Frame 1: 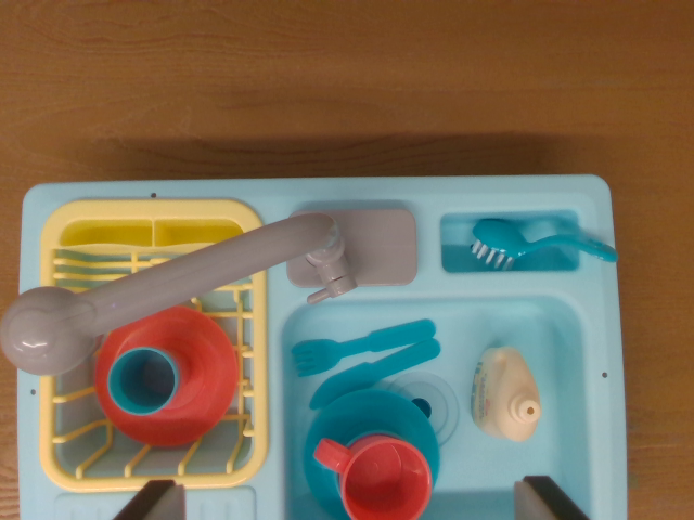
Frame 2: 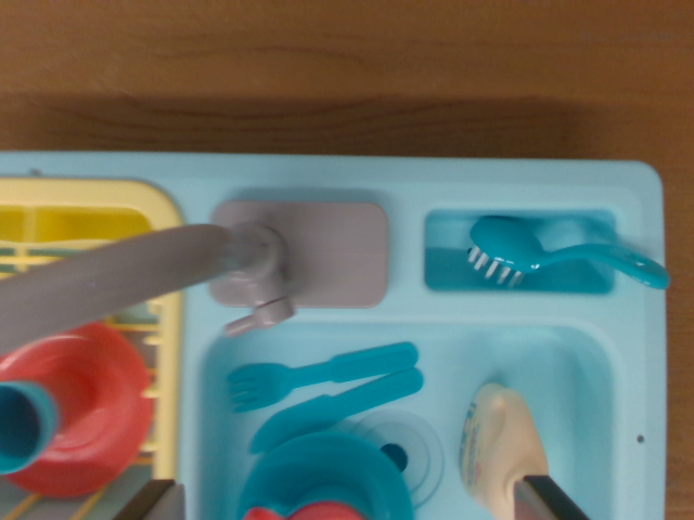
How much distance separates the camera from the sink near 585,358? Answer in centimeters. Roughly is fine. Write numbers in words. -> thirty-five centimetres
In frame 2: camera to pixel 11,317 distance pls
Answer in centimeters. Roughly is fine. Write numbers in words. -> fourteen centimetres
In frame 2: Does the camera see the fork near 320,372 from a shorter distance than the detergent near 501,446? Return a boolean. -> false
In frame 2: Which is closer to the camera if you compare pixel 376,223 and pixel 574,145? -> pixel 376,223
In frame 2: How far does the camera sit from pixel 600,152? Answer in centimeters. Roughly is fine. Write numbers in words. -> forty-two centimetres
